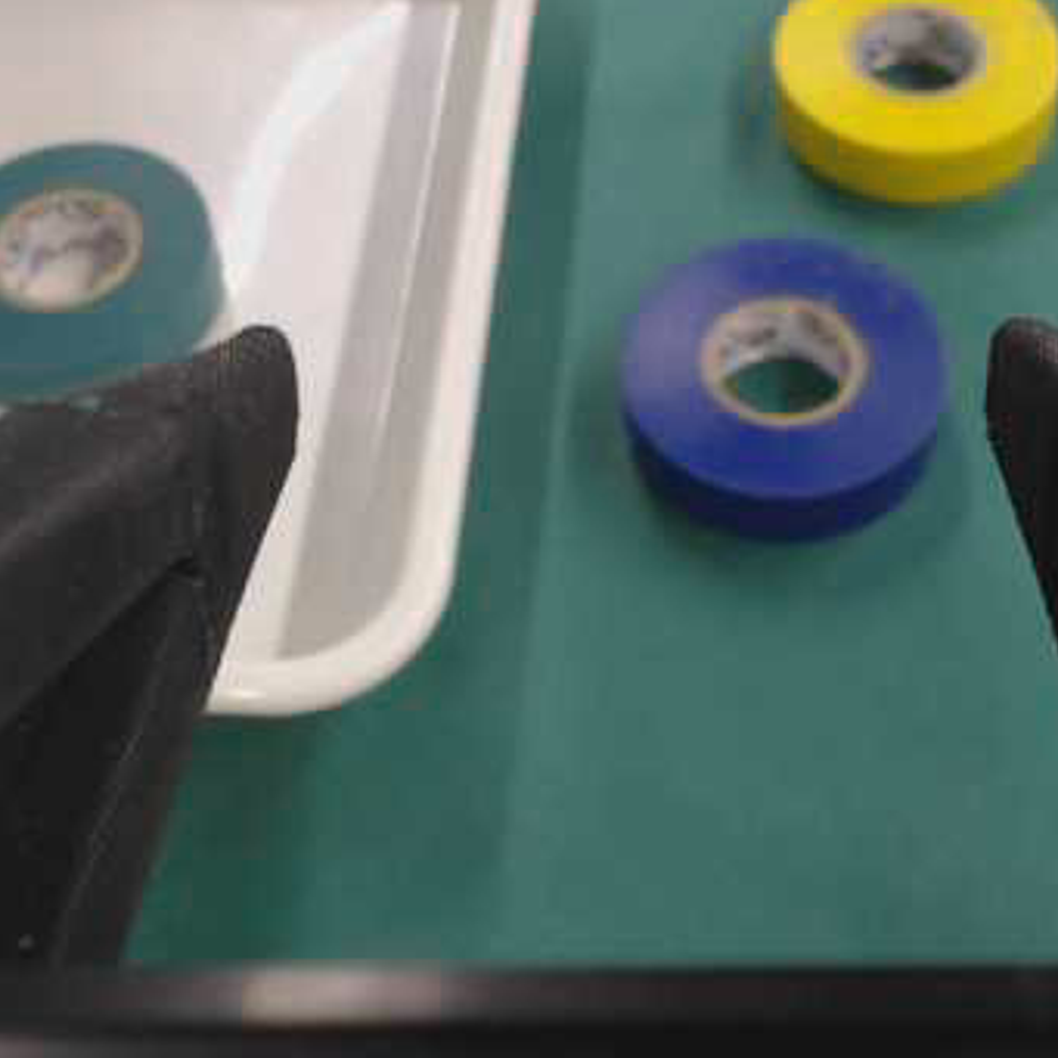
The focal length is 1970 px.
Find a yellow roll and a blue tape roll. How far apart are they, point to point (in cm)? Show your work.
Yellow roll: at (919, 63), depth ≈ 53.7 cm
Blue tape roll: at (746, 470), depth ≈ 43.3 cm
Gap across the image ≈ 11.5 cm
Depth gap = 53.7 − 43.3 = 10.4 cm
Distance = √(gap across the image² + depth gap²) = √(11.5² + 10.4²) = 15.5 cm
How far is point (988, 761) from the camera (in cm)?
40.6
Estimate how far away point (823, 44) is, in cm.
51.8
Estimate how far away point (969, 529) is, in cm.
44.2
